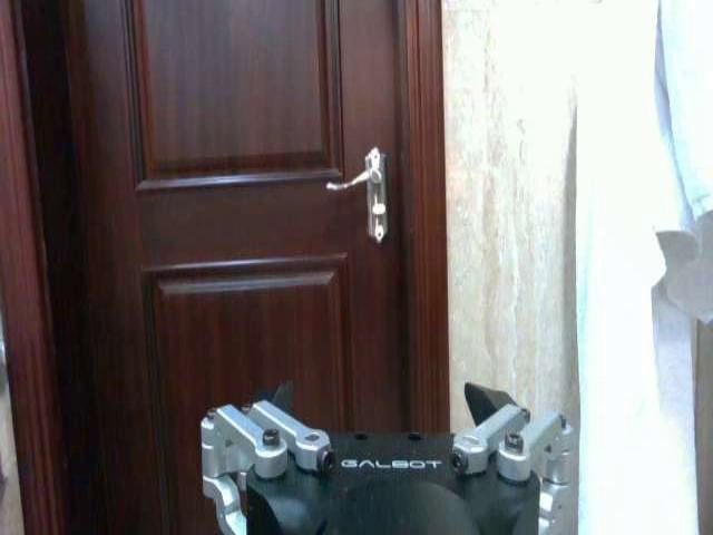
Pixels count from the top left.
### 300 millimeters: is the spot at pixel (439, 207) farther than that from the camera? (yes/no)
yes

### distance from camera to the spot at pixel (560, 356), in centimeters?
70.4 centimeters.

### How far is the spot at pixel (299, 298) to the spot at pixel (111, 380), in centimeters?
It comes to 43.5 centimeters.

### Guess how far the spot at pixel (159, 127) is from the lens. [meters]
0.764 meters from the camera.

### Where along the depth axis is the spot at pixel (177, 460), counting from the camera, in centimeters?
Somewhere near 80.9 centimeters.

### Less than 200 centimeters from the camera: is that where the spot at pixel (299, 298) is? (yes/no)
yes

